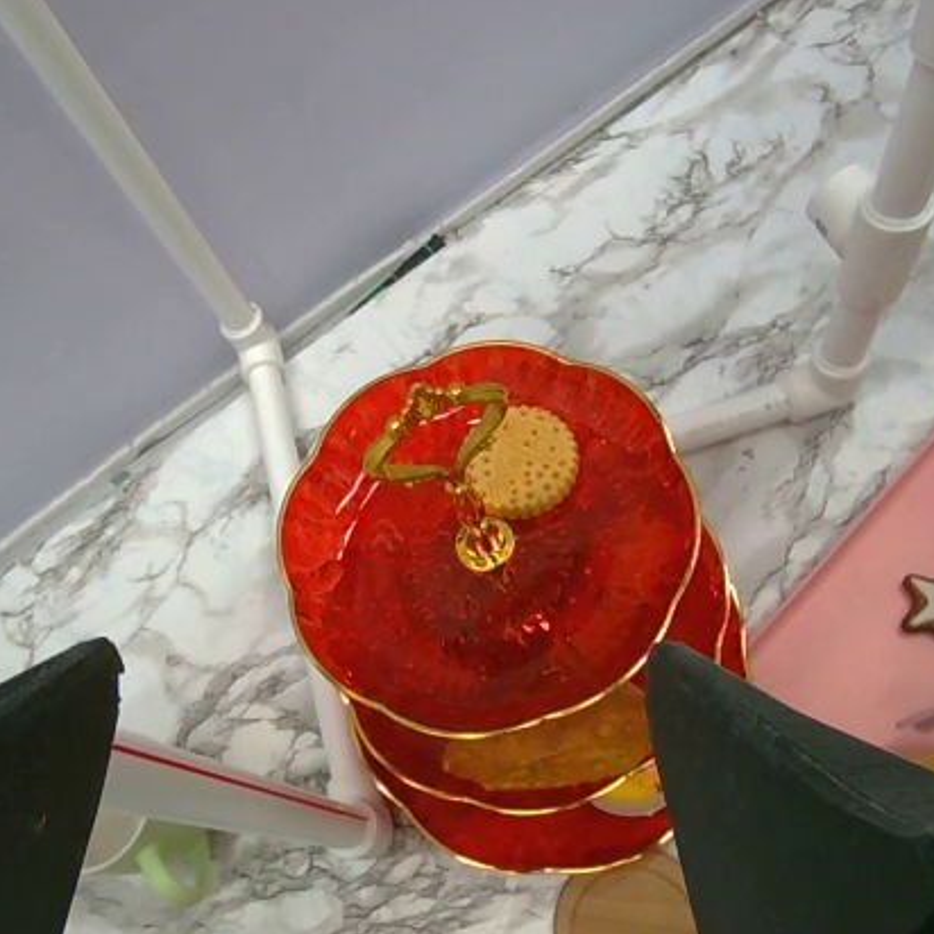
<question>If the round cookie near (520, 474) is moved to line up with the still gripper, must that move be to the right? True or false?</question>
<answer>false</answer>
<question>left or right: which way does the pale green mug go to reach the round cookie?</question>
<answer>right</answer>
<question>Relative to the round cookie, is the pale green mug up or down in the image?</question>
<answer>down</answer>
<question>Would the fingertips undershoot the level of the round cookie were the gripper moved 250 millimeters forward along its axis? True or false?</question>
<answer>false</answer>
